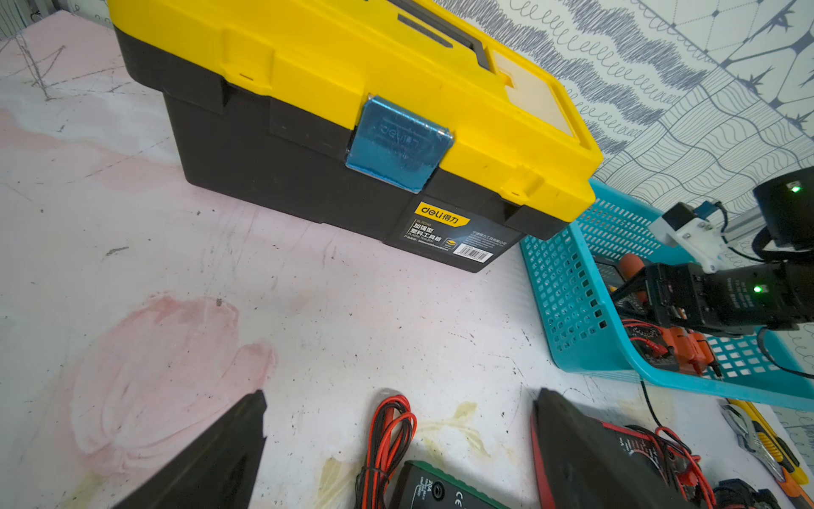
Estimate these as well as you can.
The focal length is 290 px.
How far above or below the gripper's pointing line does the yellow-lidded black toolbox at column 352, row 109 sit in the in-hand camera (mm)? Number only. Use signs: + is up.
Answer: 79
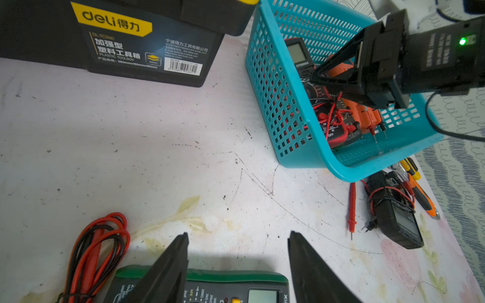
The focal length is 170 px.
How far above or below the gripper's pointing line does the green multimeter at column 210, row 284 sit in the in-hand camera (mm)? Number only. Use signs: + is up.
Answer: -82
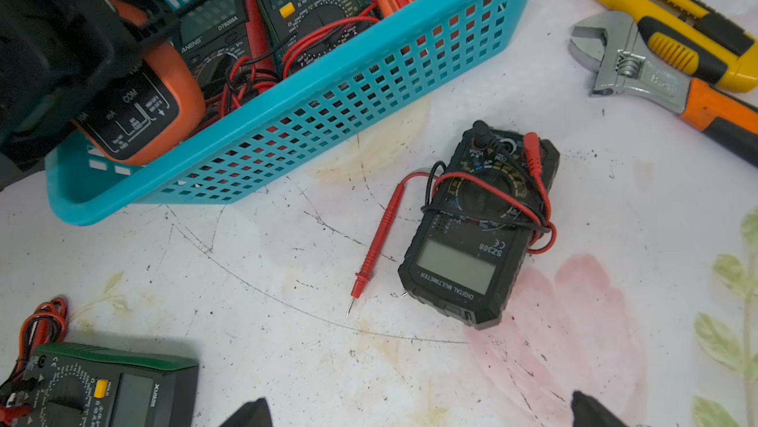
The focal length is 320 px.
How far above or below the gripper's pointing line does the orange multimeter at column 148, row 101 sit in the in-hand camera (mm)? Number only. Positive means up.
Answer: 68
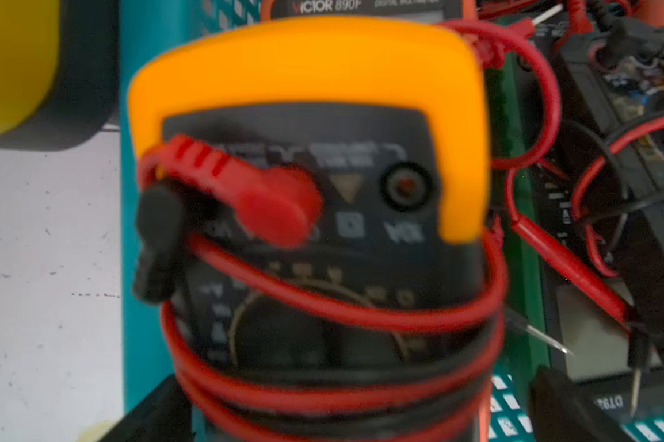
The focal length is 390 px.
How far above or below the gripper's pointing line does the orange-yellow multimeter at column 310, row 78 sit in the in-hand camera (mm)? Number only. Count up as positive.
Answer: 73
